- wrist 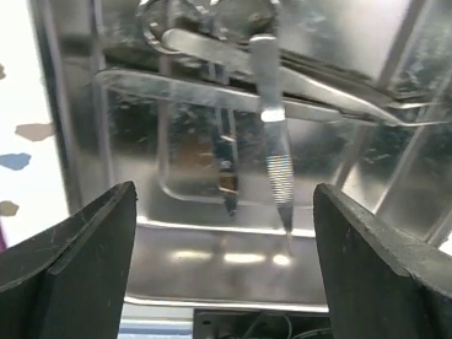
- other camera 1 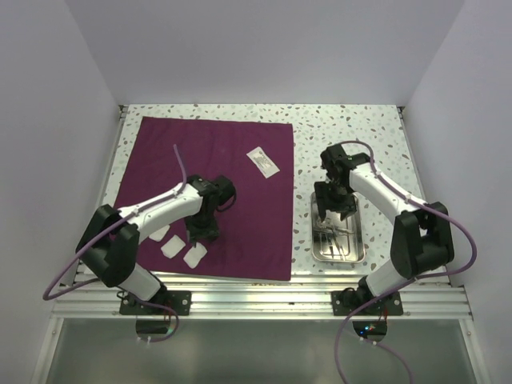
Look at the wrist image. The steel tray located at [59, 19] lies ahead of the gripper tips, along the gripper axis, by 3.2cm.
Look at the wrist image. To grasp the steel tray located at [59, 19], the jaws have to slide left.
